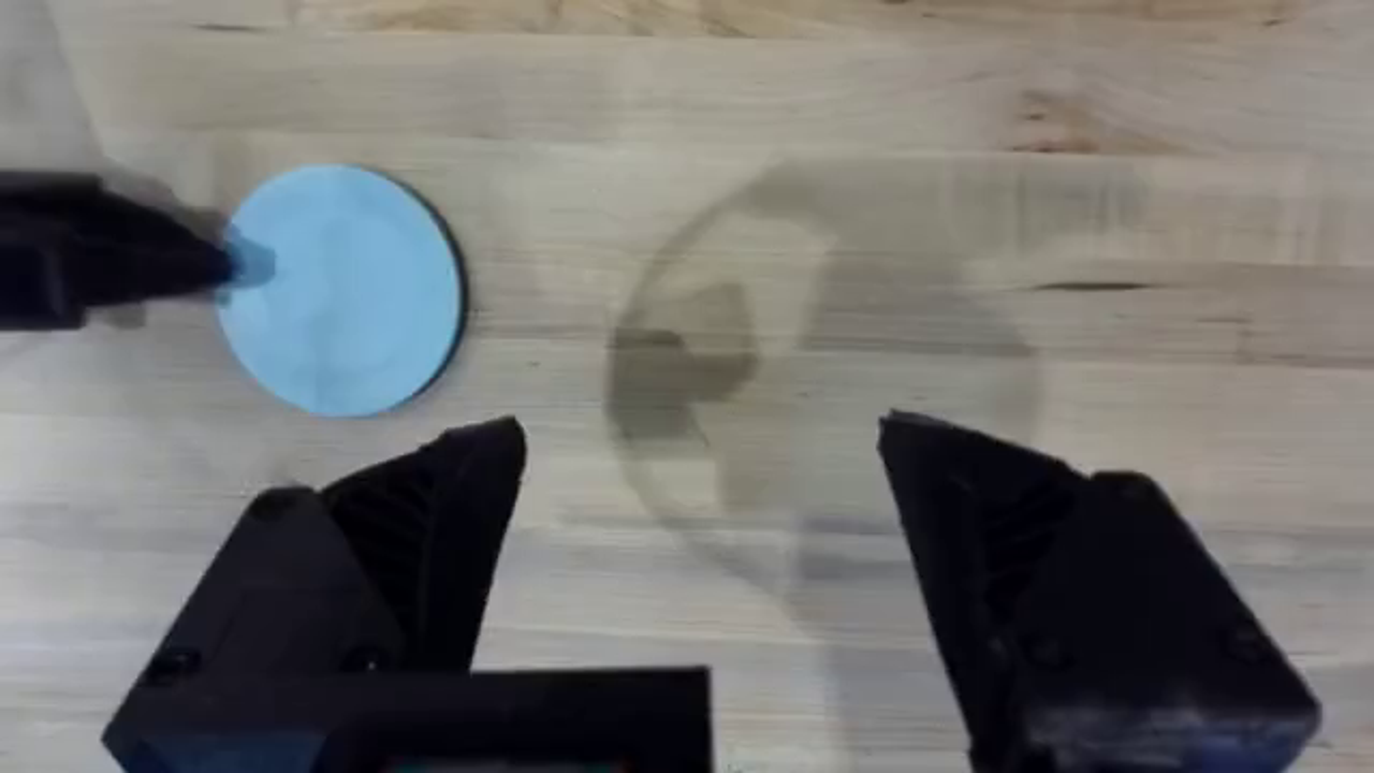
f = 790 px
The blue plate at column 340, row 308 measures 11 cm across.
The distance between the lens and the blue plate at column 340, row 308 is 36 cm.
